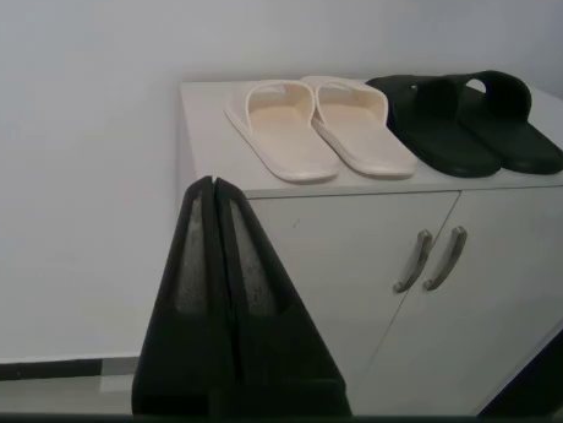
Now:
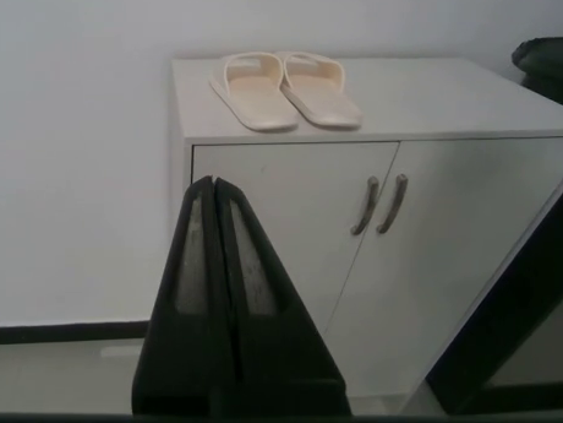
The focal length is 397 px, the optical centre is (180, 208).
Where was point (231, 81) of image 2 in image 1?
[253, 114]
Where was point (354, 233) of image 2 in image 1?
[398, 290]
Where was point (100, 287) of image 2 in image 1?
[101, 323]
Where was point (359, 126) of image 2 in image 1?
[411, 175]
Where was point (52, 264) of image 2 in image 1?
[47, 300]
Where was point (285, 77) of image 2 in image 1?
[317, 111]
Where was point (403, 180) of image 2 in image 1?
[461, 234]
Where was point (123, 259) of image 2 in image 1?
[125, 294]
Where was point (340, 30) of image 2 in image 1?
[372, 46]
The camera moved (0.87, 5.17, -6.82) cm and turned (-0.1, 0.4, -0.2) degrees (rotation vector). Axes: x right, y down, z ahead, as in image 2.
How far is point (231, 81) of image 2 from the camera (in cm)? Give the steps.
In image 1: (253, 114)
Lens distortion: small
With the camera's turn undone = (253, 114) rotated by (0.1, -0.4, 0.2) degrees = (250, 114)
Parallax in y = 114 − 81 = 33 px
Pixels from centre = 114 − 208 = -94 px
Depth = (focal length × move down − pixels from centre × move ahead) ÷ parallax = (397 × 5.17 − (-94) × (-6.82)) ÷ 33 = (2052.49 − 641.08) ÷ 33 = 1411.41 ÷ 33 = 42.8 cm
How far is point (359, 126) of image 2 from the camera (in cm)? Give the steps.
In image 1: (411, 175)
Lens distortion: small
With the camera's turn undone = (411, 175) rotated by (0.1, -0.4, 0.2) degrees = (407, 175)
Parallax in y = 175 − 126 = 49 px
Pixels from centre = 175 − 208 = -33 px
Depth = (focal length × move down − pixels from centre × move ahead) ÷ parallax = (397 × 5.17 − (-33) × (-6.82)) ÷ 49 = (2052.49 − 225.06) ÷ 49 = 1827.43 ÷ 49 = 37.3 cm
